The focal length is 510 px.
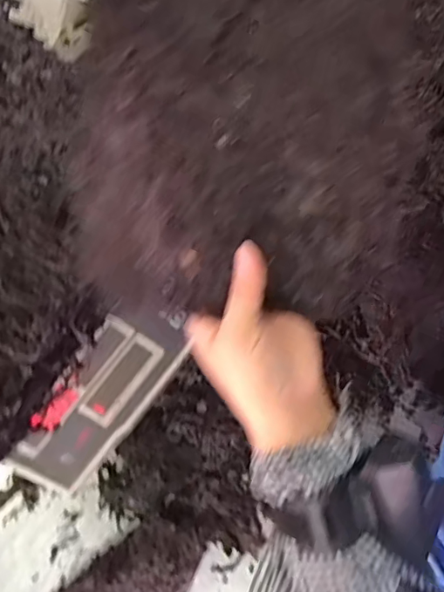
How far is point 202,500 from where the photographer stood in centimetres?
71.8

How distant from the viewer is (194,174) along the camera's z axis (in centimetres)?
31.3

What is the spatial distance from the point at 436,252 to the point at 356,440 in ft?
0.952

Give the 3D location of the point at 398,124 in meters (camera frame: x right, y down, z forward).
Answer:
(0.107, -0.104, 0.286)

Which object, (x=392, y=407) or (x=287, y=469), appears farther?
(x=392, y=407)

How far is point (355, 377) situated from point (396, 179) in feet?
1.484

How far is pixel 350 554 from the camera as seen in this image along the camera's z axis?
0.307 metres

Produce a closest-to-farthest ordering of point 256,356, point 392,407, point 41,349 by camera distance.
point 256,356, point 41,349, point 392,407

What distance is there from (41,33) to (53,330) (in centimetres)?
64.6

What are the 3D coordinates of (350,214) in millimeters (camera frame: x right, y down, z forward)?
(82, -52, 307)

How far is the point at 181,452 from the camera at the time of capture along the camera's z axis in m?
0.719

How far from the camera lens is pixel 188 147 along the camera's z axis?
1.022 ft

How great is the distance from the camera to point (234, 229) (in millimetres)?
317

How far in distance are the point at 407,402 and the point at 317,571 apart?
42.9cm

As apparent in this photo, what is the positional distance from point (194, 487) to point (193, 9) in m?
0.593

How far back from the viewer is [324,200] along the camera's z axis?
0.308 m

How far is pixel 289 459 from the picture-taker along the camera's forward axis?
1.017ft

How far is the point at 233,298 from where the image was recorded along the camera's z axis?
0.304m

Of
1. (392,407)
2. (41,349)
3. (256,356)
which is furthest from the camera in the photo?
(392,407)

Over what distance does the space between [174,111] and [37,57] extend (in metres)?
0.227

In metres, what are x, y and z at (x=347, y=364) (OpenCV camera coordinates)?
(0.179, 0.091, 0.698)

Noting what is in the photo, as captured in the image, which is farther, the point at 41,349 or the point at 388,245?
the point at 41,349
